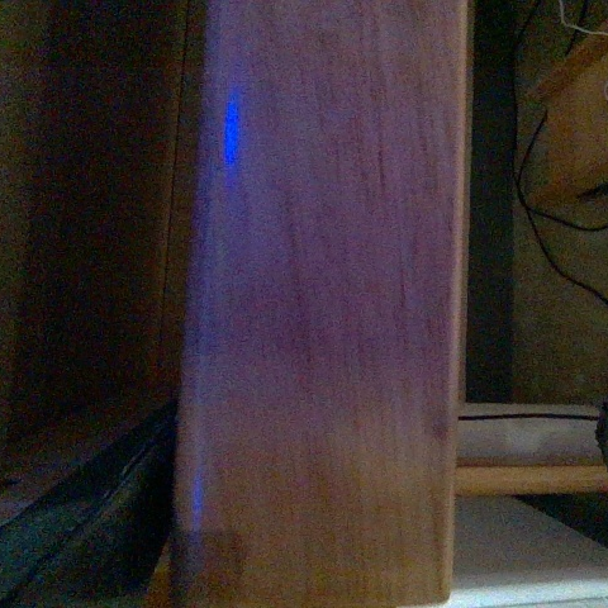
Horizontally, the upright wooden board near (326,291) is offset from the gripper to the left.
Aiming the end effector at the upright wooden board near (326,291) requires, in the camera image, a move up.
